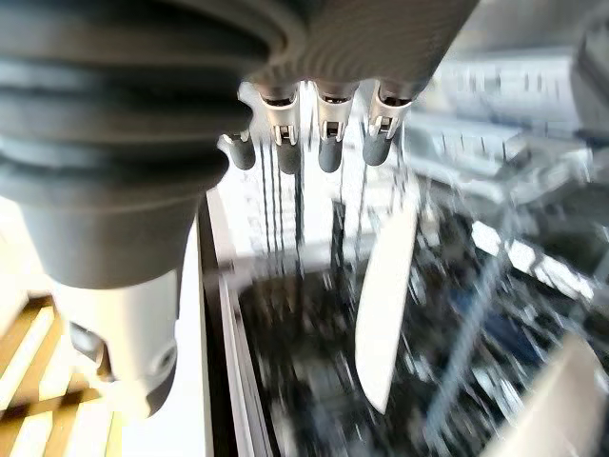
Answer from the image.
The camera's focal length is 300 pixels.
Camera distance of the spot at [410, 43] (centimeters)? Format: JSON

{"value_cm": 6.8}

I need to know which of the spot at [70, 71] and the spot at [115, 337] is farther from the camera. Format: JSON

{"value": "spot at [115, 337]"}

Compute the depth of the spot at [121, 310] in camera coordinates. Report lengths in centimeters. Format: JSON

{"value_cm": 6.1}

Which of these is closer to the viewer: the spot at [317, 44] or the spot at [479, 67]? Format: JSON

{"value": "spot at [317, 44]"}

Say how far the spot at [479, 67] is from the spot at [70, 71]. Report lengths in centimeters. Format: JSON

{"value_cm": 12.9}

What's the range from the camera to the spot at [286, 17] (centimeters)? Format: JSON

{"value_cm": 5.5}

